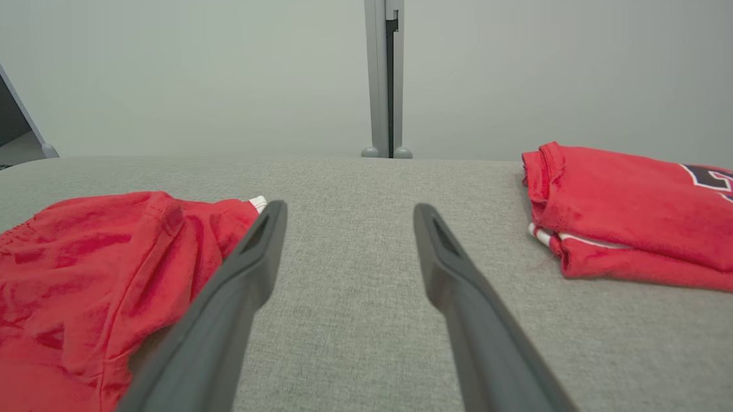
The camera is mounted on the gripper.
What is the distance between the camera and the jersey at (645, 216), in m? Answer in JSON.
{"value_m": 0.235}
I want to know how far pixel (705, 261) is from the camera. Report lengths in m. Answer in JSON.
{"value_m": 0.213}
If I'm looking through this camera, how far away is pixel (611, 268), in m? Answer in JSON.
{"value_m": 0.213}
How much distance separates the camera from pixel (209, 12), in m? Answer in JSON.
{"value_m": 0.595}
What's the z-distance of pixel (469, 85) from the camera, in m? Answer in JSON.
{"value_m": 0.595}
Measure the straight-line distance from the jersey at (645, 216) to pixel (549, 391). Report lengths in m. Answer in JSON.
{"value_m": 0.247}
